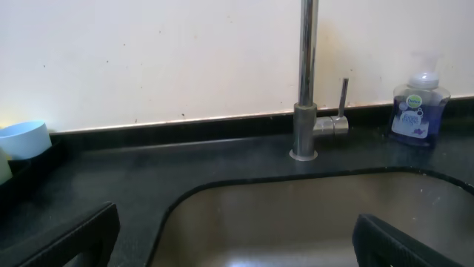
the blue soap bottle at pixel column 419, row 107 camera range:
409 mm.
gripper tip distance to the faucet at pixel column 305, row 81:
318 mm.
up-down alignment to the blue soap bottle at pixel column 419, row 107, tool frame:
Down by 76 mm.
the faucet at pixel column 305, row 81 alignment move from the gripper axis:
Right by 101 mm / down by 27 mm.
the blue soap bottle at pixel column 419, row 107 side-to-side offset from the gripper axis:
Right by 306 mm.
